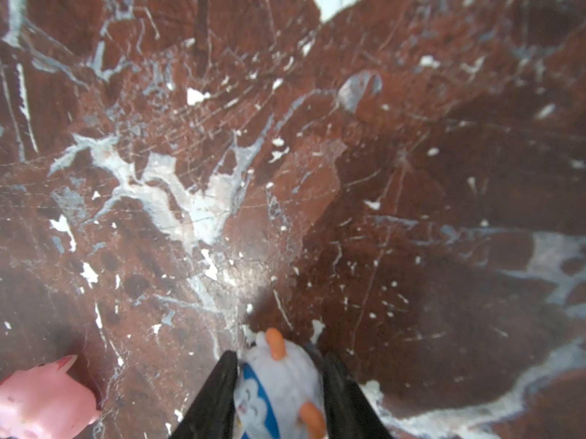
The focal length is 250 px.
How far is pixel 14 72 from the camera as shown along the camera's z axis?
93mm

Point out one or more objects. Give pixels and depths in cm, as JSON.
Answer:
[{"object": "white-hatted figurine", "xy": [279, 383], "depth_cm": 7.4}]

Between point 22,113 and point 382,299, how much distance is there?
0.525 ft

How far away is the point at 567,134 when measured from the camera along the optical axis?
67 mm

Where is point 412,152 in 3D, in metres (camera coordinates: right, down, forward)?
(0.034, -0.018, 0.074)

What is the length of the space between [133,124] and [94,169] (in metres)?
0.027

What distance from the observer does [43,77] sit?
91mm

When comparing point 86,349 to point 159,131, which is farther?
point 86,349

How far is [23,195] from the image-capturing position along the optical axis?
10.8cm

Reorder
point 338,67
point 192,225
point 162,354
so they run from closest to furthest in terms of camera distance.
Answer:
point 338,67 < point 192,225 < point 162,354

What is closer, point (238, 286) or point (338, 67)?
point (338, 67)

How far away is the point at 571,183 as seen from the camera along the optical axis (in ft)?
0.227

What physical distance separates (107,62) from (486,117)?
0.399ft

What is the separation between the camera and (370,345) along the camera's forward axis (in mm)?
92

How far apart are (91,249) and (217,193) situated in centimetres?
7.1

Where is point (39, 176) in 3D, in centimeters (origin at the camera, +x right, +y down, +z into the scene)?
(-11.3, -1.8, 10.3)

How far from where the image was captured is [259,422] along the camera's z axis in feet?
0.225

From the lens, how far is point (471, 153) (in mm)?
72
